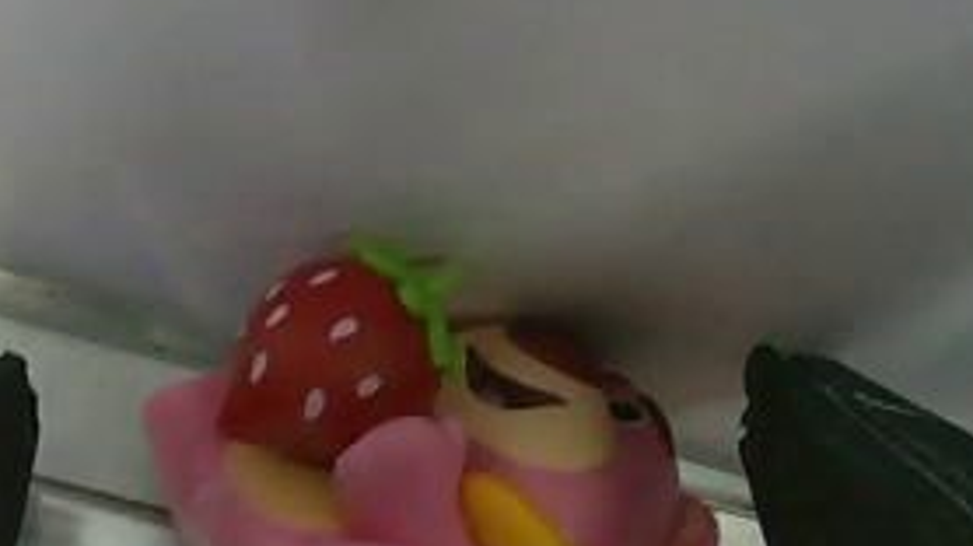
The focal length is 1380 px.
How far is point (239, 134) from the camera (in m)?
0.12
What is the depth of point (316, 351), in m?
0.13
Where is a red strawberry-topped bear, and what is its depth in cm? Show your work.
Location: (348, 348)
Edge pixels: (309, 462), (382, 250)
Apparent span = √((382 − 309)² + (462 − 250)²) = 224 px
Physical span ≈ 2.2 cm
Distance from the camera = focal length × physical span ÷ apparent span = 1380 × 2.2 ÷ 224 = 13.6 cm
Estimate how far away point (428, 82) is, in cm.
11.1
